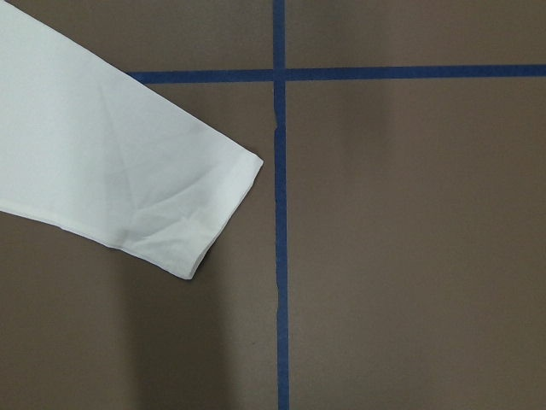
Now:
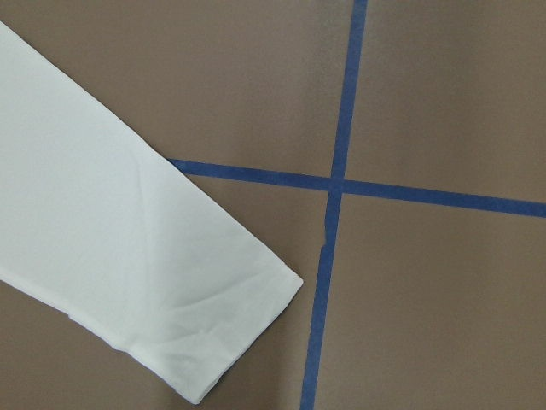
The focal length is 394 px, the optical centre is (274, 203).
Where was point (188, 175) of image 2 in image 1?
[148, 84]
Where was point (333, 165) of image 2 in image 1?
[274, 57]
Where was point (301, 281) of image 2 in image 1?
[261, 161]
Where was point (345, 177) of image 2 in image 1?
[286, 66]
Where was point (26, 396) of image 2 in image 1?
[36, 304]
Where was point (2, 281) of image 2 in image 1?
out of view
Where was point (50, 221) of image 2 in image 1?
[26, 145]
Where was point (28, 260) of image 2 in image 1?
[13, 184]
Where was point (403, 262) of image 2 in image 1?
[344, 132]
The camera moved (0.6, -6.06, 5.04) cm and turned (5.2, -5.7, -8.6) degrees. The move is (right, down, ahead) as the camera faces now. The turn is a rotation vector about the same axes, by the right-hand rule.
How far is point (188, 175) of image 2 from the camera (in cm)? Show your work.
In image 1: (148, 84)
Lens distortion: small
With the camera's turn undone = (148, 84) rotated by (-5.2, 5.7, 8.6) degrees = (208, 111)
Disparity in y = 111 − 175 = -64 px
Pixels from centre = 111 − 203 = -92 px
Depth = (focal length × move down − pixels from centre × move ahead) / disparity = (394 × (-6.06) − (-92) × 5.04) / (-64) = (-2387.64 − (-463.68)) / (-64) = -1923.96 / (-64) = 30.1 cm
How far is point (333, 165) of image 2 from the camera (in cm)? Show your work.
In image 1: (274, 57)
Lens distortion: small
With the camera's turn undone = (274, 57) rotated by (-5.2, 5.7, 8.6) degrees = (331, 100)
Disparity in y = 100 − 165 = -65 px
Pixels from centre = 100 − 203 = -103 px
Depth = (focal length × move down − pixels from centre × move ahead) / disparity = (394 × (-6.06) − (-103) × 5.04) / (-65) = (-2387.64 − (-519.12)) / (-65) = -1868.52 / (-65) = 28.7 cm
